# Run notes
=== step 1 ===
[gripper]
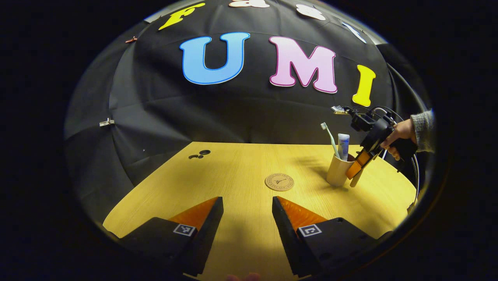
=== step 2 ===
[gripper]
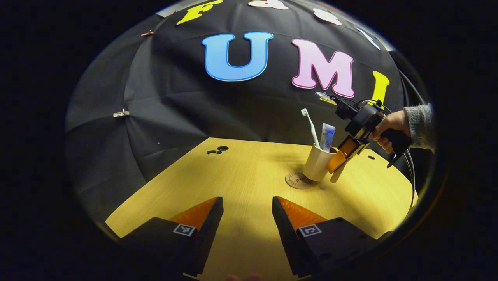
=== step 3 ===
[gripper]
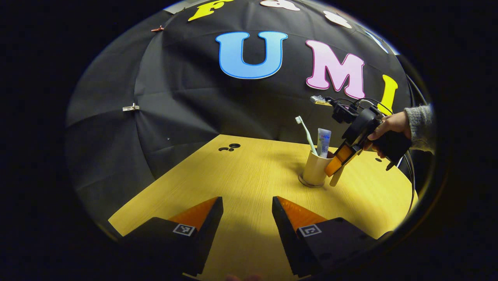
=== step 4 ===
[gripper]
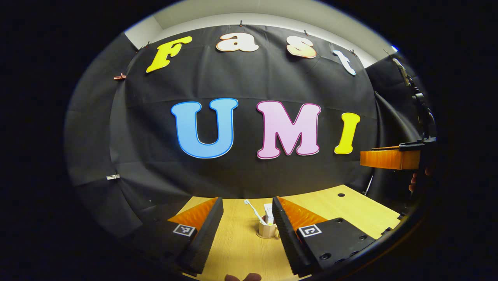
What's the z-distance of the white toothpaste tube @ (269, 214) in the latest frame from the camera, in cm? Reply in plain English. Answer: The depth of the white toothpaste tube @ (269, 214) in the latest frame is 38.8 centimeters.
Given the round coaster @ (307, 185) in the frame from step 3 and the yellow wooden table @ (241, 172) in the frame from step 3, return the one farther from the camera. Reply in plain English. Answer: Looking at the round coaster @ (307, 185) in the frame from step 3 and the yellow wooden table @ (241, 172) in the frame from step 3, the one further back is the yellow wooden table.
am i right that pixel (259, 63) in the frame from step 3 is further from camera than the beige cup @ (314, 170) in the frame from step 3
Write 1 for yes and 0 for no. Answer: 1
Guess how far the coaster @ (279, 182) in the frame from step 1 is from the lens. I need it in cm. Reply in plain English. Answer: The photo places the coaster @ (279, 182) in the frame from step 1 at a depth of 34.8 centimeters.
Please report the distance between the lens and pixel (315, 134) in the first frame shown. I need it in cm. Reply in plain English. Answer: The depth of pixel (315, 134) in the first frame shown is 60.7 centimeters.
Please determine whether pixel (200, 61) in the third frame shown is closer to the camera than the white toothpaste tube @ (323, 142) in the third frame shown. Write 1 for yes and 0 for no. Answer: 0
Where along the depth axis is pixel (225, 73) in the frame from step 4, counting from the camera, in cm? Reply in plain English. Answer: The distance between the lens and pixel (225, 73) in the frame from step 4 is 52.3 centimeters.
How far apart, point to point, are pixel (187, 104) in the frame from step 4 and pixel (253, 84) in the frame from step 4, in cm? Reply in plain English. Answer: A string stretched from pixel (187, 104) in the frame from step 4 to pixel (253, 84) in the frame from step 4 would measure 33.9 centimeters.
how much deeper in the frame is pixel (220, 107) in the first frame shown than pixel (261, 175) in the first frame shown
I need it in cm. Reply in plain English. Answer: The range offset of pixel (220, 107) in the first frame shown beyond pixel (261, 175) in the first frame shown is 16.2 centimeters.
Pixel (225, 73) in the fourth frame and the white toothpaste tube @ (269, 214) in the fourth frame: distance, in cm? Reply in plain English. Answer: The white toothpaste tube @ (269, 214) in the fourth frame lies at a distance from pixel (225, 73) in the fourth frame of about 73.0 centimeters.
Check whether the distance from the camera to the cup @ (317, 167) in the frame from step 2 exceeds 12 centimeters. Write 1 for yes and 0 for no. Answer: 1
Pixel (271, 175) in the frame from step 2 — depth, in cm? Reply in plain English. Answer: Pixel (271, 175) in the frame from step 2 sits 38.0 centimeters from the camera.
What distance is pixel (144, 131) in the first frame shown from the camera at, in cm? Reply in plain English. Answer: Judging by eye, pixel (144, 131) in the first frame shown is 52.4 centimeters from the camera.
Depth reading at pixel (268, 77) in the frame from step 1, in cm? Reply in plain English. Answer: The distance from the camera to pixel (268, 77) in the frame from step 1 comes out to 46.7 centimeters.
